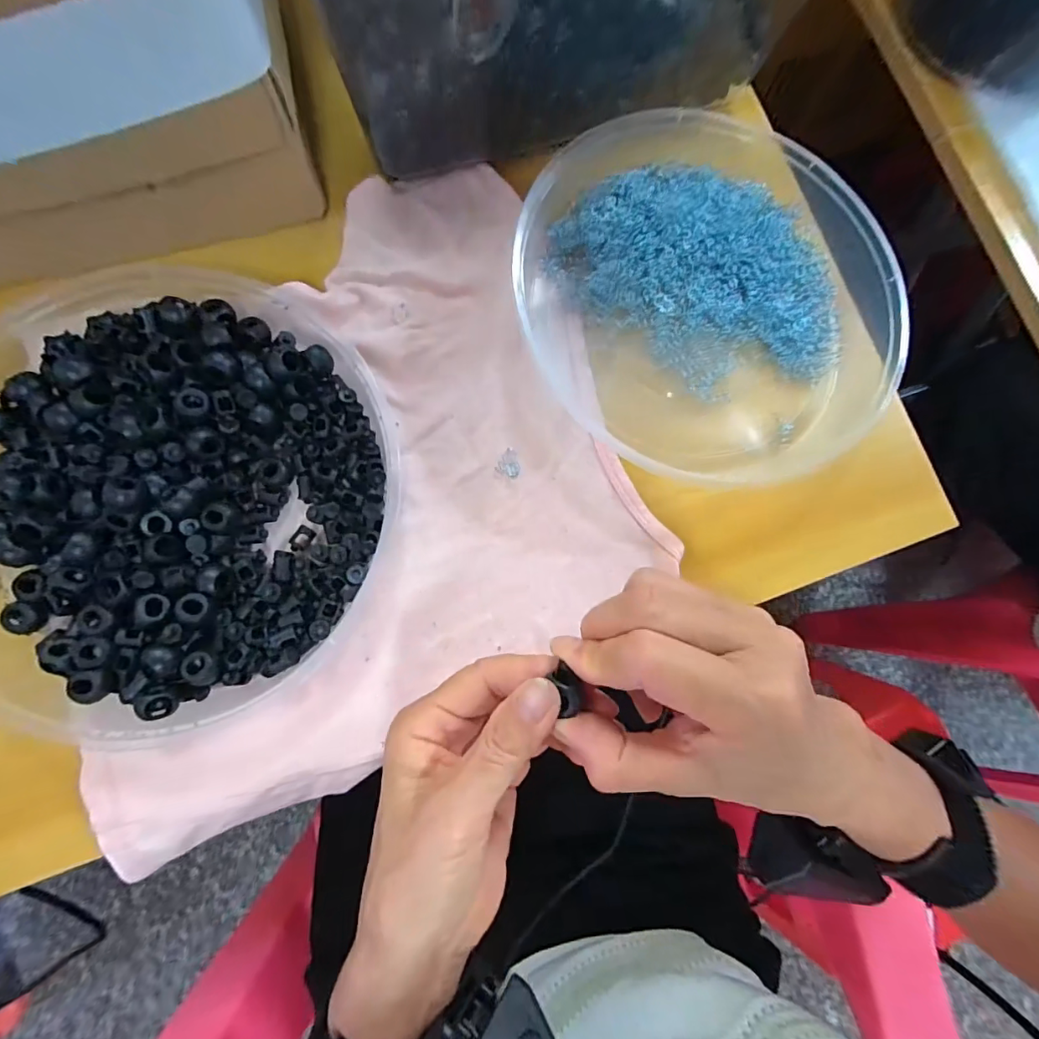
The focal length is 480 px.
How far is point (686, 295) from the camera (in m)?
0.270
